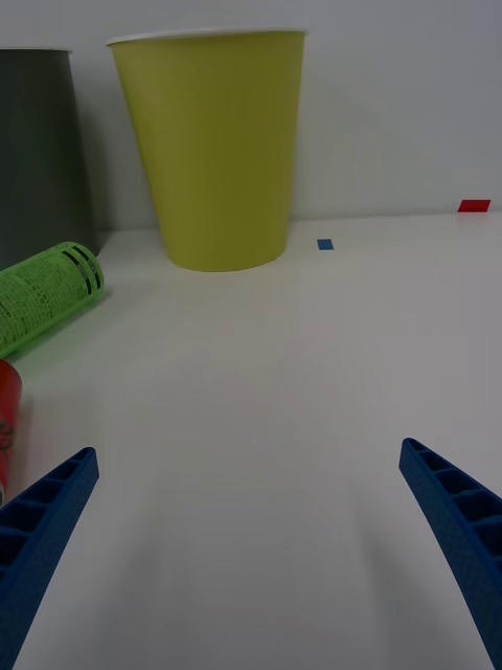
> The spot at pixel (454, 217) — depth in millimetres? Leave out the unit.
606
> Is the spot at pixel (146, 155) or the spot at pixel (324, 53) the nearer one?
spot at pixel (146, 155)
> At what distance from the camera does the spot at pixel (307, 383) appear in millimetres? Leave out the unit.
309
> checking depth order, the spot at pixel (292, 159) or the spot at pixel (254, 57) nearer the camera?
spot at pixel (254, 57)
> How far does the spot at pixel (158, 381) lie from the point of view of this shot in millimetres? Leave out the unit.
320
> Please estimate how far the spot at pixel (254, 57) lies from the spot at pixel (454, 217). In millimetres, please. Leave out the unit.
394
